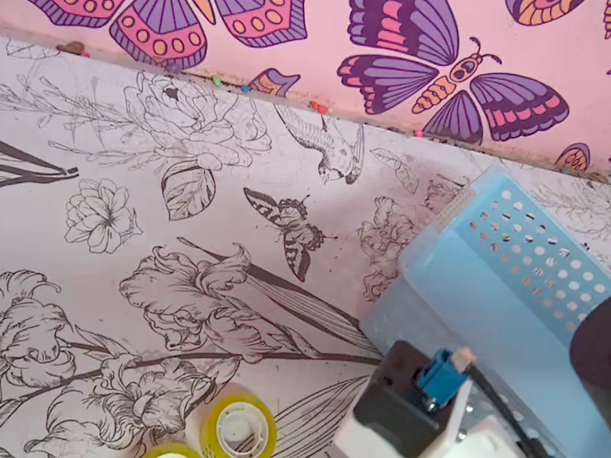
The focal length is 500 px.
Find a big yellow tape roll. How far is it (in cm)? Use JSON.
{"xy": [240, 428], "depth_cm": 34.1}
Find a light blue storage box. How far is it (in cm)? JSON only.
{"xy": [501, 283], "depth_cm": 49.3}
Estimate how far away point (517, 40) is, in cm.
55.2
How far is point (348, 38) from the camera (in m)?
0.52
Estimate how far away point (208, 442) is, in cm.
31.1
